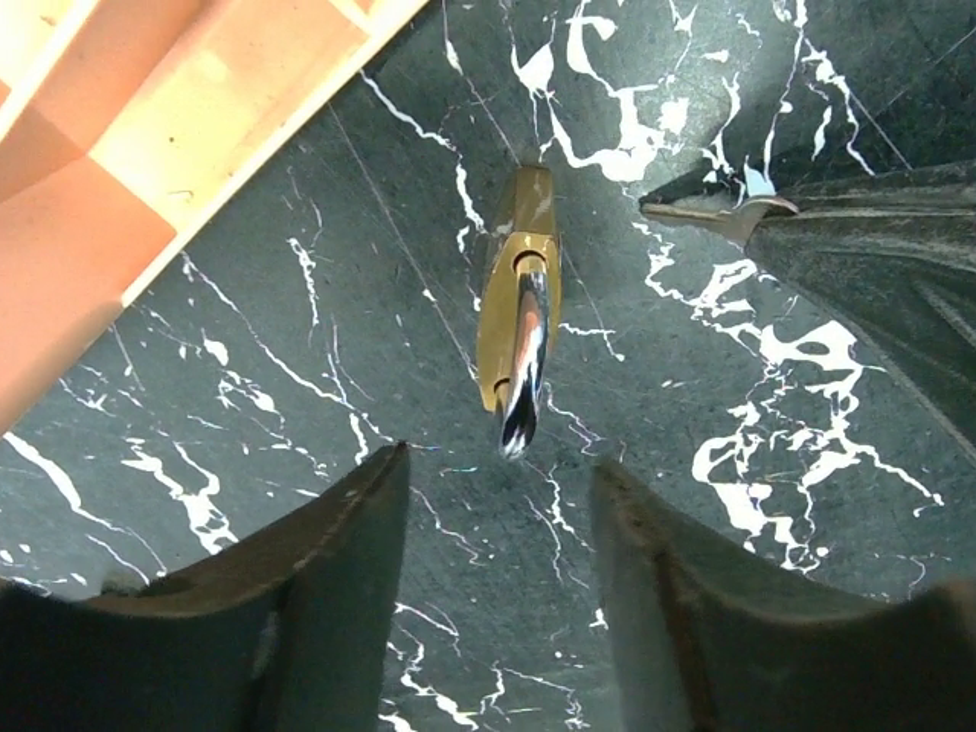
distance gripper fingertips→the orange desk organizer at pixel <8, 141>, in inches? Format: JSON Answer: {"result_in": 4.1}
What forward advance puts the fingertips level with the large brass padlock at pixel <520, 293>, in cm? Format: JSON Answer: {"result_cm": 1.2}
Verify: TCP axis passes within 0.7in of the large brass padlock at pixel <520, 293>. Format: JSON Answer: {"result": false}
